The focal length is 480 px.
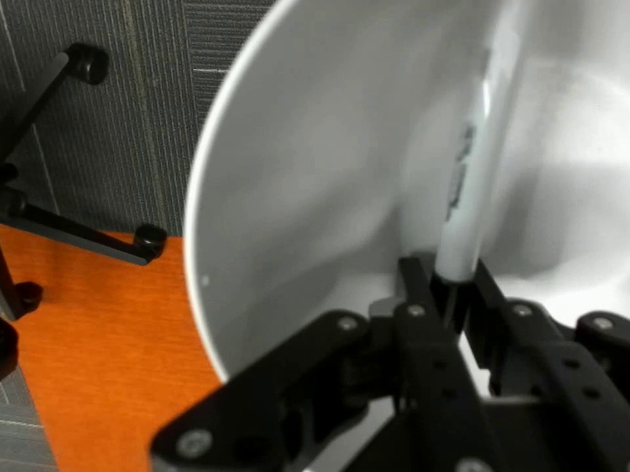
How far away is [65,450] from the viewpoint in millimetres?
1553

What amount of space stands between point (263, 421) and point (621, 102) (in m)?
0.129

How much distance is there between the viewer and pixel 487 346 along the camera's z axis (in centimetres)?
13.7

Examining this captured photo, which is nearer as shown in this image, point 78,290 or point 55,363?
point 78,290

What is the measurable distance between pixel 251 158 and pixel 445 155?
0.067 meters

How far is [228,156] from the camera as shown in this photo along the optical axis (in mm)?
107

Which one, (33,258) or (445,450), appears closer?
(445,450)

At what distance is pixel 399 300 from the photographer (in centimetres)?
13.7

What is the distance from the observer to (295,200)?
0.138 metres

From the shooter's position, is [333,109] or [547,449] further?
[333,109]

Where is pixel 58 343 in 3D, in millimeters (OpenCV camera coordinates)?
(-674, 284, 1326)

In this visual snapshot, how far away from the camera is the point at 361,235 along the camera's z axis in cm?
16.0

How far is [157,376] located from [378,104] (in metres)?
1.331

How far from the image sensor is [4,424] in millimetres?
1544

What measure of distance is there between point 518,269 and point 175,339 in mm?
1183

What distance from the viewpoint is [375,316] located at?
0.444 feet

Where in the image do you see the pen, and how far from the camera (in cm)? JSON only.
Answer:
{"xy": [477, 164], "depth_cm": 13.4}

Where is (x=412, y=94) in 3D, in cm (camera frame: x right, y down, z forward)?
(2.8, -4.1, 13.6)
